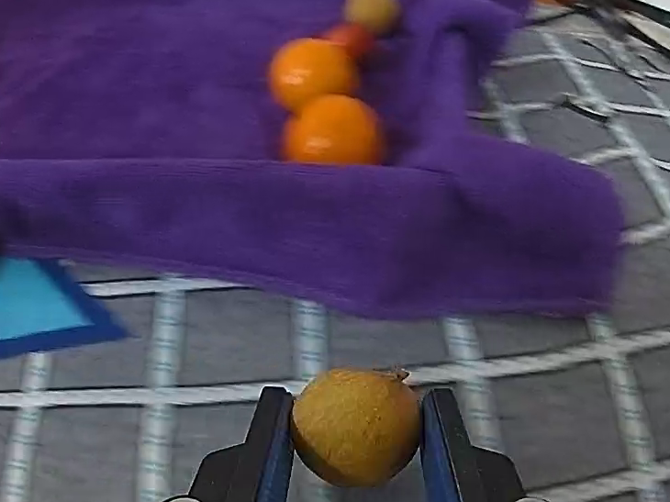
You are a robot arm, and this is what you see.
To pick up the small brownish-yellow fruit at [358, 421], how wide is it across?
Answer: approx. 24 mm
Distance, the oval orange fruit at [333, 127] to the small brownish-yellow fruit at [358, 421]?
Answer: approx. 104 mm
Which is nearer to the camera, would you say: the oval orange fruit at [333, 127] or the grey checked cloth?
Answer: the grey checked cloth
